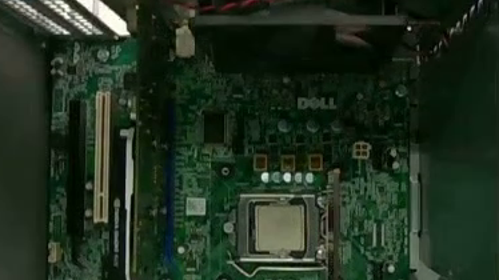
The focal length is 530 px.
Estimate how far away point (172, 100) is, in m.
0.36
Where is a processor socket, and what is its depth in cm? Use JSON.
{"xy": [276, 224], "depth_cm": 35.2}
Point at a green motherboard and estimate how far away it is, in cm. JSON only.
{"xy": [202, 182], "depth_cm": 35.9}
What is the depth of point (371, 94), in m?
0.36
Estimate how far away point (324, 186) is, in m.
0.35
